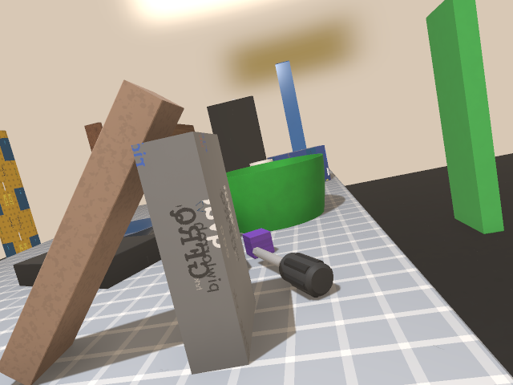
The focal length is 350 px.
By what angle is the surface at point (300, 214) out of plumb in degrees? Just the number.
13

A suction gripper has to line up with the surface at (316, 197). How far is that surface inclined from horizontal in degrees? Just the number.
79

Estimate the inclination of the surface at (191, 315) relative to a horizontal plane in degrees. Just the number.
90

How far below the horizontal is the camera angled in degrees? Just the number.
8

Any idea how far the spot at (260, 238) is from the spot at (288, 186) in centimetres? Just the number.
11

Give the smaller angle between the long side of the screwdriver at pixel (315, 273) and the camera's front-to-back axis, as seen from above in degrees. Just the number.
24

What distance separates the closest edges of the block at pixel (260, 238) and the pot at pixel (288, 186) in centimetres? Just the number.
7

